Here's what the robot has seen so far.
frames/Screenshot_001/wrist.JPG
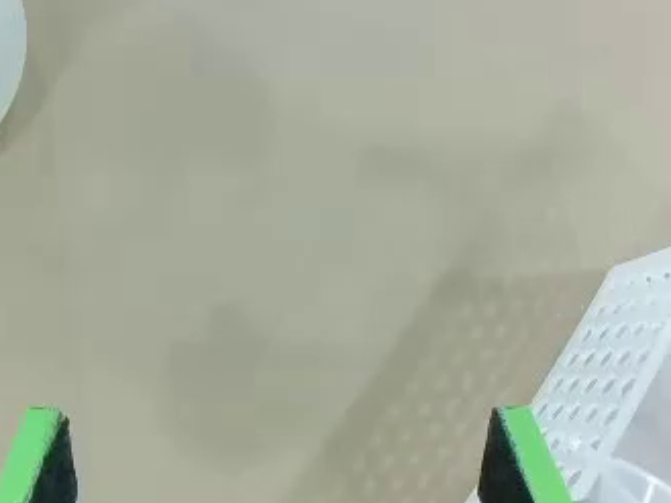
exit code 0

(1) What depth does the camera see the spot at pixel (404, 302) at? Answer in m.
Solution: 0.278 m
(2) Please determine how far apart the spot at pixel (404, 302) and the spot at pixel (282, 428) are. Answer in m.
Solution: 0.065 m
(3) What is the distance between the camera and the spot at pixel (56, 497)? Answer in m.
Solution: 0.114 m
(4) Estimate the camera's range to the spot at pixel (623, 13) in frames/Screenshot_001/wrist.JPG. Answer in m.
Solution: 0.323 m
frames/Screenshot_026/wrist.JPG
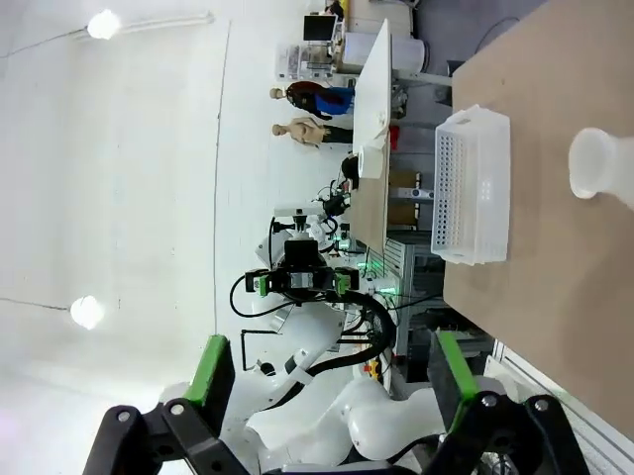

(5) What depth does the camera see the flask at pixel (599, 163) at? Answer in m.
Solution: 0.197 m
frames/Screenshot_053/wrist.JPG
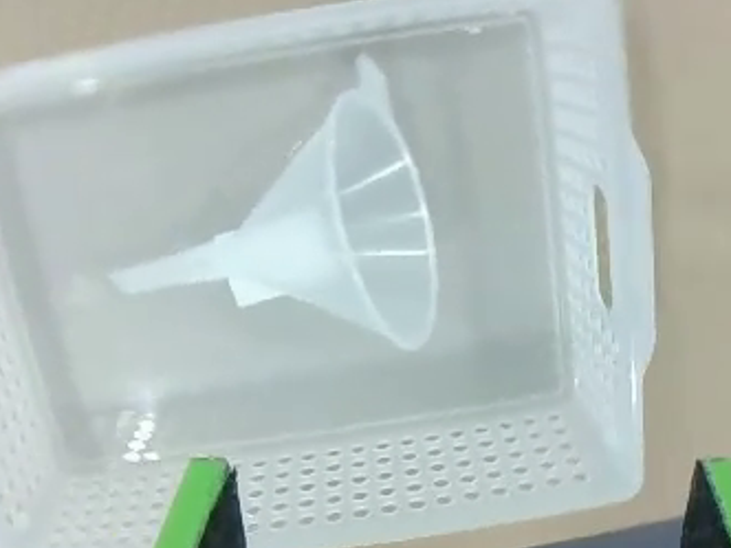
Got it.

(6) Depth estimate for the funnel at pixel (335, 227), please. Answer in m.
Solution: 0.352 m
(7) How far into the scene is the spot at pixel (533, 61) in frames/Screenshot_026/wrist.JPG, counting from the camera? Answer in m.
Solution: 0.468 m
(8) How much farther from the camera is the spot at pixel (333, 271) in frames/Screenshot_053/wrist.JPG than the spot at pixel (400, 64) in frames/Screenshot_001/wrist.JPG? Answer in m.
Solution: 0.071 m
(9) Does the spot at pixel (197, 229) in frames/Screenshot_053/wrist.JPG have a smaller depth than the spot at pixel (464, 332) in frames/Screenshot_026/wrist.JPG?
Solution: yes
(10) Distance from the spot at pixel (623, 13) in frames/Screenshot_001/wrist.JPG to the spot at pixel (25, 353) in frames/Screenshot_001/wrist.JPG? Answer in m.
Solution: 0.299 m
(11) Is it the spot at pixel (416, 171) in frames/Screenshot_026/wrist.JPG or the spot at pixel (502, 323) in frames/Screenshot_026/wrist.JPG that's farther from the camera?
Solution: the spot at pixel (416, 171) in frames/Screenshot_026/wrist.JPG
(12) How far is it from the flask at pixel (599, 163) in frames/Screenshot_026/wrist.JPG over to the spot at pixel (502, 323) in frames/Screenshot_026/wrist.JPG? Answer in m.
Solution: 0.453 m
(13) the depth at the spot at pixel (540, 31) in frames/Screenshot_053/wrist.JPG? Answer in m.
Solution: 0.328 m
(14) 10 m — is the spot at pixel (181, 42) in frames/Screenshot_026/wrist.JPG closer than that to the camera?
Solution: yes
